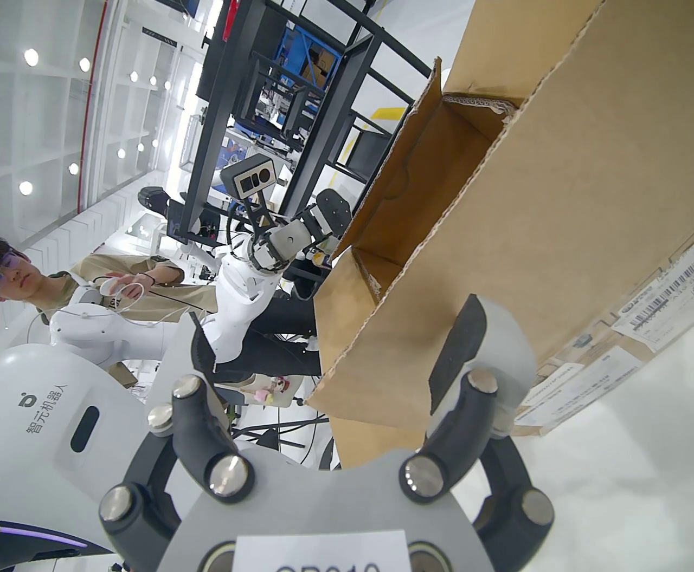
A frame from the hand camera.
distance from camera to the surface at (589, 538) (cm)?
Roughly 20.5 centimetres.
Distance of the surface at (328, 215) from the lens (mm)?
About 345 millimetres.
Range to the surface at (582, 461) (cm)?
23.1 centimetres from the camera.
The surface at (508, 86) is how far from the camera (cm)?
Its depth is about 21.7 centimetres.
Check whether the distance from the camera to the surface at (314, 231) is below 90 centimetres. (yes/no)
Yes
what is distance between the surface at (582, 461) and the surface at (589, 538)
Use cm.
About 6.5 centimetres apart.
